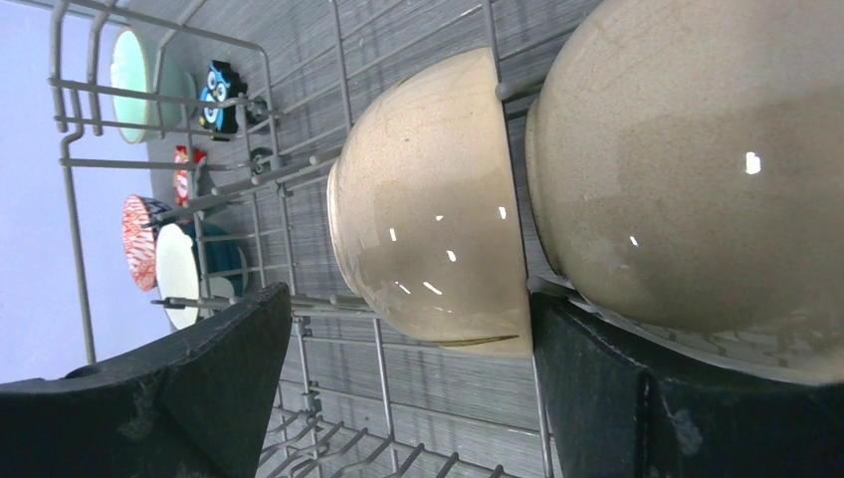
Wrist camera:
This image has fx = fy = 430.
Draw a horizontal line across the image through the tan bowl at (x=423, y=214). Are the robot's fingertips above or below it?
below
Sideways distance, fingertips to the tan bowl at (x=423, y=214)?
0.5 cm right
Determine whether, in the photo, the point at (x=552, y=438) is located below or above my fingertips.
below
